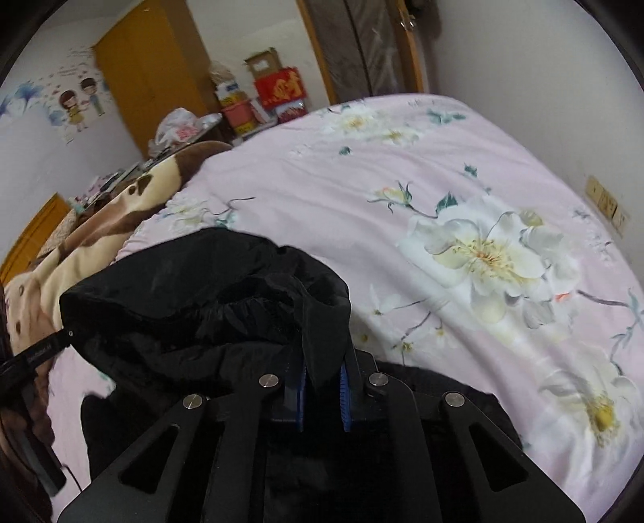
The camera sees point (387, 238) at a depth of 27.9 centimetres.
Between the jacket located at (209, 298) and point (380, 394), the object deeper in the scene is the jacket located at (209, 298).
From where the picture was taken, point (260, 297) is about 17.1 centimetres away.
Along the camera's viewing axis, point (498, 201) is 23.6 centimetres out.
